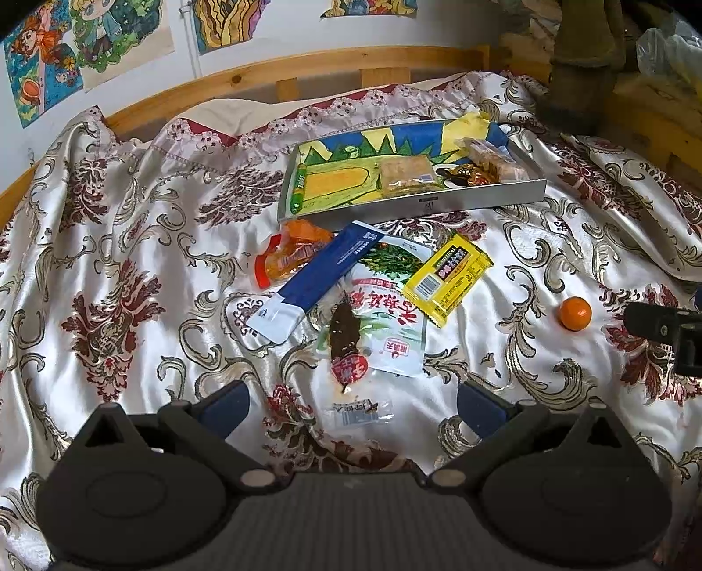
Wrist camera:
the white-green packet at (377, 316) ↔ the blue sachet at (316, 277) distance (cm) = 7
the blue sachet at (316, 277) z-depth (cm) = 32
nearer the camera, the white-green packet at (377, 316) or the spot at pixel (188, 216) = white-green packet at (377, 316)
less depth (the spot at pixel (244, 467) vs the spot at pixel (143, 391)) = spot at pixel (244, 467)
camera depth of the spot at pixel (550, 283) (cm) = 30
